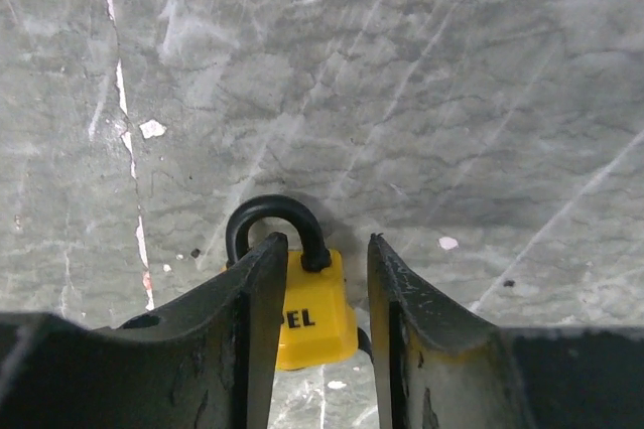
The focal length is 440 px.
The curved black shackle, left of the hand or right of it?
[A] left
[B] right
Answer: A
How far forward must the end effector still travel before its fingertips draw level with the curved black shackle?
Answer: 0.011 meters
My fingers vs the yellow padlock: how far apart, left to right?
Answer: 0.003 meters left
